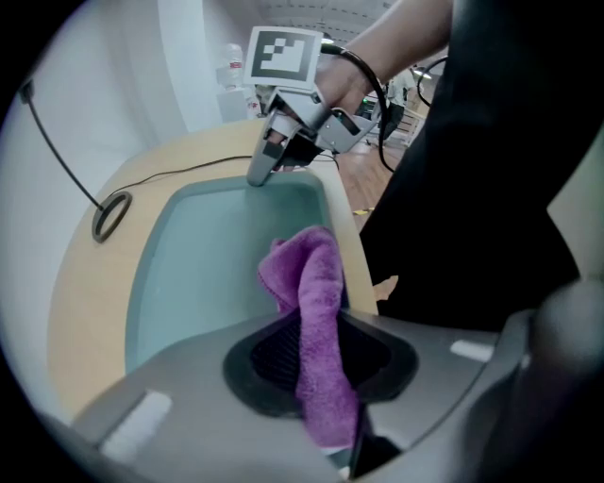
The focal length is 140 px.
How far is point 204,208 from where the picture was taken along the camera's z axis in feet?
0.56

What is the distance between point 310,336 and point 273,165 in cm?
17.7

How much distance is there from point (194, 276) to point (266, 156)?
154 mm

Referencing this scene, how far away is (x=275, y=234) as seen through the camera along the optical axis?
15.2 centimetres

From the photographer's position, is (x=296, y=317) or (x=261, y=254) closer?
(x=296, y=317)

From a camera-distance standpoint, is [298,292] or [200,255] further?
[200,255]

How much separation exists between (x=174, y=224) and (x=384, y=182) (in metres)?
1.85

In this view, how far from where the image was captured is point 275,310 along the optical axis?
0.11 metres

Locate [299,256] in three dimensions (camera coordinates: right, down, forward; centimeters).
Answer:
(-0.5, 1.4, 11.8)

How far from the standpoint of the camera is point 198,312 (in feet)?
0.35

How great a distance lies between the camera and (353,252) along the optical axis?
0.14 metres

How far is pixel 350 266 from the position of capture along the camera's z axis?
0.13 metres

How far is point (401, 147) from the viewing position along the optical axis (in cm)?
211.6

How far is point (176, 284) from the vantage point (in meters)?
0.12

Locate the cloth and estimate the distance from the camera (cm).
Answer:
[315,283], 10.6 cm

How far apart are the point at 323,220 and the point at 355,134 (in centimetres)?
10.5

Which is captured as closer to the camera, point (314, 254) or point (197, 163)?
point (314, 254)

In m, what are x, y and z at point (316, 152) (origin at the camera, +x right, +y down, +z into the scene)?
(0.016, -0.122, 0.179)
